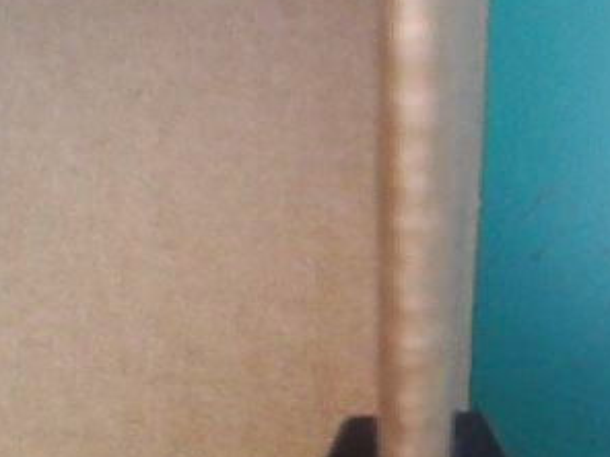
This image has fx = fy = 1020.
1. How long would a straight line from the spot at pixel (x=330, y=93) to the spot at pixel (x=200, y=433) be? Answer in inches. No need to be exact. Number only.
3
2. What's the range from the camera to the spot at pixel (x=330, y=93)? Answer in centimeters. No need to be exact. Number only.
17
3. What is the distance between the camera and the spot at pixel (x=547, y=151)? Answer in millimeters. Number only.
339
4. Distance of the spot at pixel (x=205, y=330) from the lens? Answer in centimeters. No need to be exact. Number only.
19
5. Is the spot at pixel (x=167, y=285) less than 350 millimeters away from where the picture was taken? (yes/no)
yes
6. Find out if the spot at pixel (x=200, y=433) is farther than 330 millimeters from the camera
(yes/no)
no
